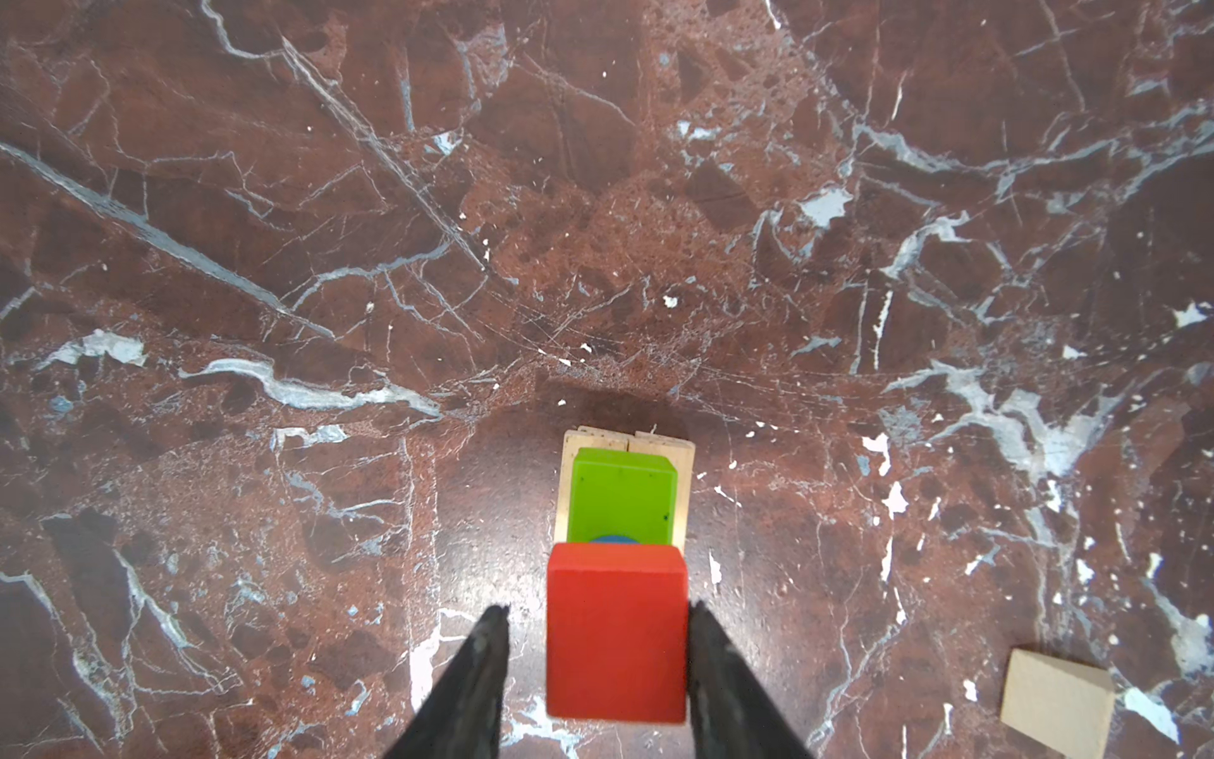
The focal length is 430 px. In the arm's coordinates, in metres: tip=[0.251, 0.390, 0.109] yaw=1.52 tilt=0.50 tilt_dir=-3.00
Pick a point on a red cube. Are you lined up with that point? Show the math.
Red cube: at (617, 589)
Spot straight below the gripper: (586, 627)
Offset right in the image ≈ 0.008 m
Offset up in the image ≈ 0.009 m
Image right, in the arm's axes = (cos(yaw), sin(yaw)) = (cos(1.52), sin(1.52)) = (0.051, 0.999)
Image up, in the arm's axes = (-sin(yaw), cos(yaw)) = (-0.999, 0.051)
Move = offset right * image right + offset up * image up = 0.008 * (0.051, 0.999) + 0.009 * (-0.999, 0.051) = (-0.009, 0.008) m
Goal = tip + move = (0.251, 0.390) + (-0.009, 0.008) = (0.242, 0.398) m
Length of the move = sqrt((-0.009)^2 + 0.008^2) = 0.012 m
Lined up (within 0.02 m)? 0.012 < 0.02, so yes
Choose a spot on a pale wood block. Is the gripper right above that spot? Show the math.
Pale wood block: at (1060, 697)
Spot straight below the gripper: (586, 627)
Offset right in the image ≈ 0.183 m
Offset up in the image ≈ -0.066 m
Image right, in the arm's axes = (cos(yaw), sin(yaw)) = (cos(1.52), sin(1.52)) = (0.051, 0.999)
Image up, in the arm's axes = (-sin(yaw), cos(yaw)) = (-0.999, 0.051)
Move = offset right * image right + offset up * image up = 0.183 * (0.051, 0.999) + (-0.066) * (-0.999, 0.051) = (0.075, 0.179) m
Goal = tip + move = (0.251, 0.390) + (0.075, 0.179) = (0.326, 0.569) m
Length of the move = sqrt(0.075^2 + 0.179^2) = 0.194 m
Lined up (within 0.02 m)? 0.194 >= 0.02, so no
